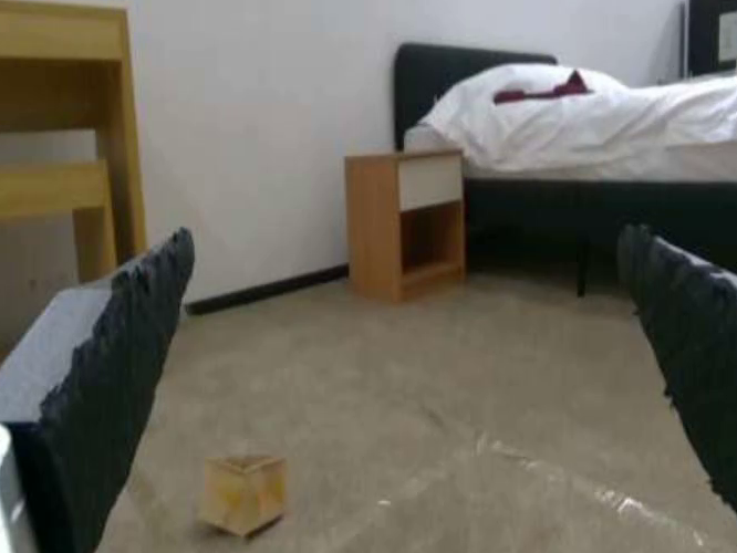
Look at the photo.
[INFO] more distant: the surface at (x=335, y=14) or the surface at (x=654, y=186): the surface at (x=335, y=14)
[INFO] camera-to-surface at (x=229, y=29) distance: 2.15 m
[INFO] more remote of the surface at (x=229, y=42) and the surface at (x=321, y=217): the surface at (x=321, y=217)
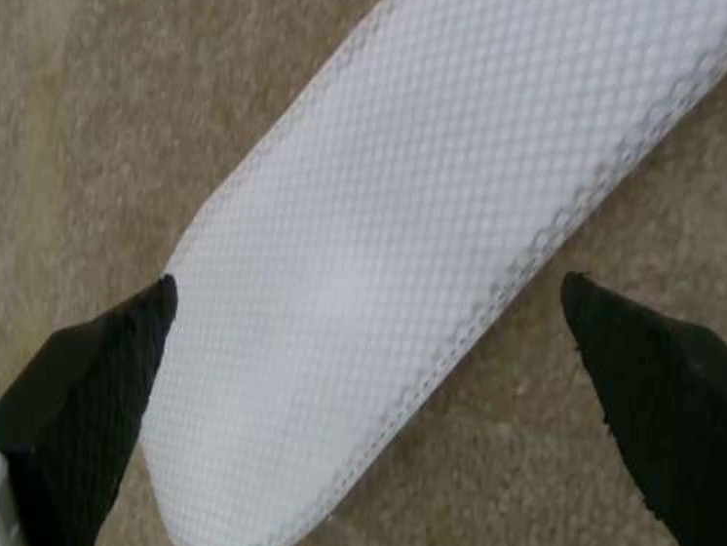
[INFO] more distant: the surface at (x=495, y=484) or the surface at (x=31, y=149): the surface at (x=31, y=149)
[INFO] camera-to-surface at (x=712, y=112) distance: 0.14 m
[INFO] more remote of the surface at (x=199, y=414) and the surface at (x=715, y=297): the surface at (x=199, y=414)
